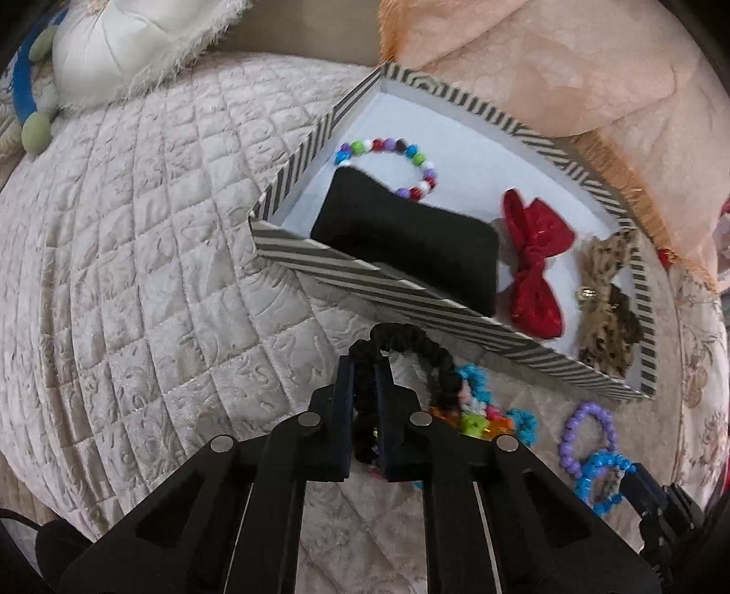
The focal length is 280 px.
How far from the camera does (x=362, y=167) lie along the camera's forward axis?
18.1 cm

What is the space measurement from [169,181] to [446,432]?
0.729 ft

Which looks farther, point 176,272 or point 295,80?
point 295,80

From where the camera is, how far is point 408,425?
0.08m

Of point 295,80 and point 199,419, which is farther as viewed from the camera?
point 295,80

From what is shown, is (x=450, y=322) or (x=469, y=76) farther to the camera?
(x=469, y=76)

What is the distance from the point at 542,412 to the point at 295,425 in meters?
0.16

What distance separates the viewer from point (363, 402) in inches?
4.44

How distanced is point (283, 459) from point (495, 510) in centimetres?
5.6

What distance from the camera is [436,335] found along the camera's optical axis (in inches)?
5.88

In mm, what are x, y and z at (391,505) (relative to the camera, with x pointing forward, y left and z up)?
(111, -15, -101)

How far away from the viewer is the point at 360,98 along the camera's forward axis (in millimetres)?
188

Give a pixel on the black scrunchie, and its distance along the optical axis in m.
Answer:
(414, 347), 0.141 m

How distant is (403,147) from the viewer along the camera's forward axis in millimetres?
190

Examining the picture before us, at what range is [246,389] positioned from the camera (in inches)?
4.76

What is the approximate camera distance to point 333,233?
129mm

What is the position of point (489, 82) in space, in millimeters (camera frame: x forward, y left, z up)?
(240, -156, 265)

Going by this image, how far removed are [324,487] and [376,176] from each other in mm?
187
